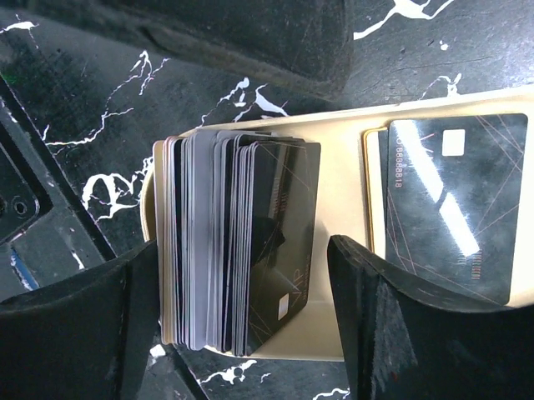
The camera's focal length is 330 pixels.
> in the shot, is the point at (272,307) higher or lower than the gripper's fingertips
Lower
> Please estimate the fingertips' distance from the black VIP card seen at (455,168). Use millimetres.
Approximately 95 millimetres
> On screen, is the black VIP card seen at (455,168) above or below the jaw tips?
Above
